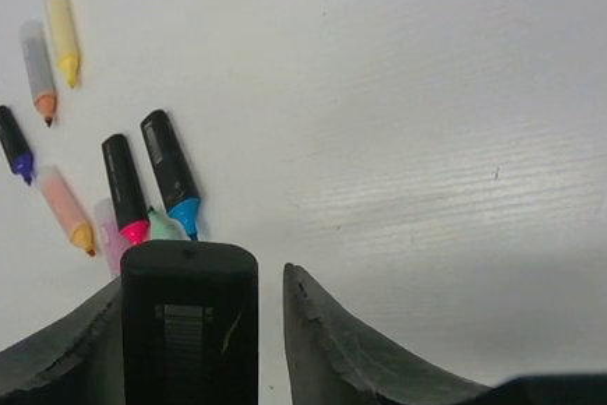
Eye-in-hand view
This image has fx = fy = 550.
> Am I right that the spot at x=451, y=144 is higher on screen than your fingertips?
Yes
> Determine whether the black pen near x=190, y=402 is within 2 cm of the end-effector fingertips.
No
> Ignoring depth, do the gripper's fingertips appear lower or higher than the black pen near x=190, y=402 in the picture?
Higher
